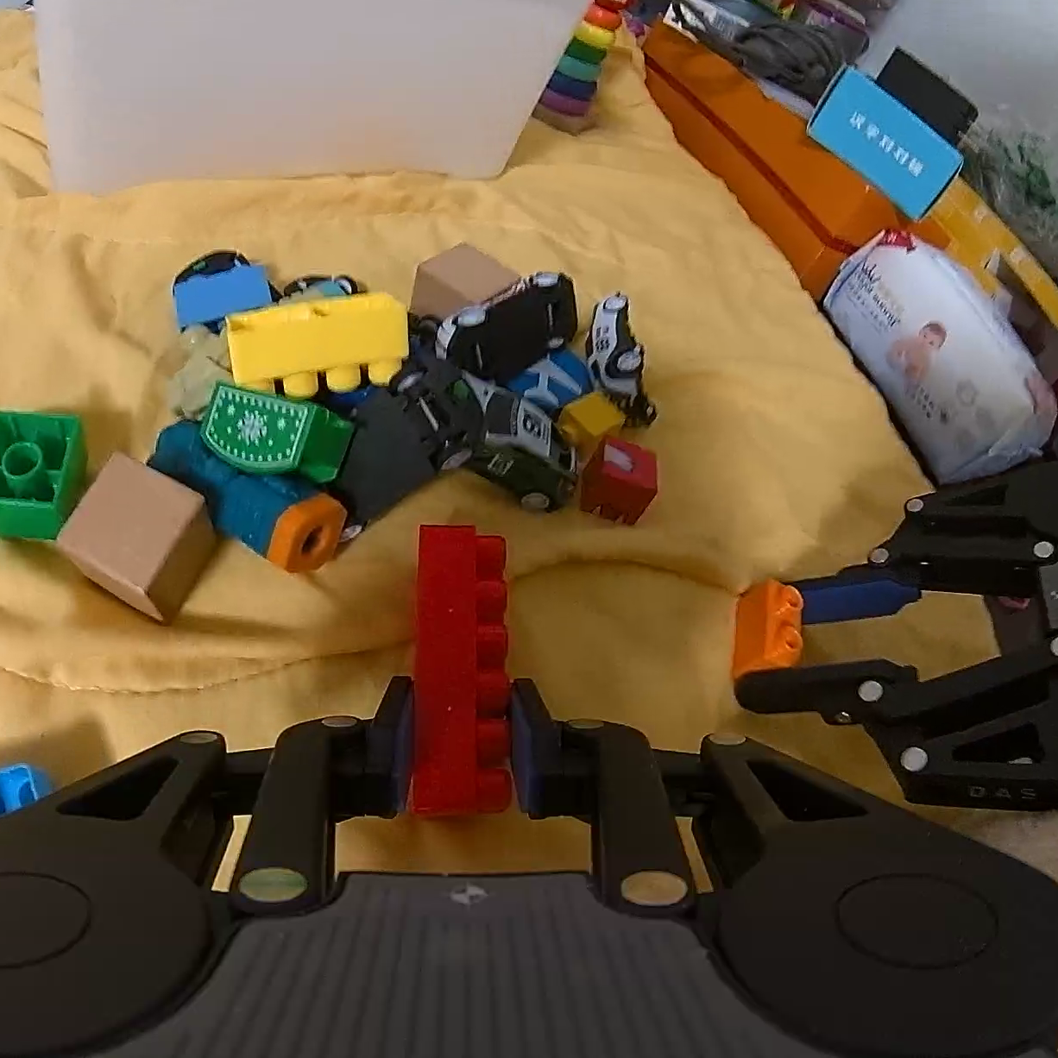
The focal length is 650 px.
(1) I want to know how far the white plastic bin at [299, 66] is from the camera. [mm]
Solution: roughly 199 millimeters
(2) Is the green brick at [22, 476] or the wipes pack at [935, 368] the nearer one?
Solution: the green brick
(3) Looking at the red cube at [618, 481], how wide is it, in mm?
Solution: roughly 24 millimeters
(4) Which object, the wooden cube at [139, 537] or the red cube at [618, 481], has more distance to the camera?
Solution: the red cube
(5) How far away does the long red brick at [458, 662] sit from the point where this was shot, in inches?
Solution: roughly 5.6 inches
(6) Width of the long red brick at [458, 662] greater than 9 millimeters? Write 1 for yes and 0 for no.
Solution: 1
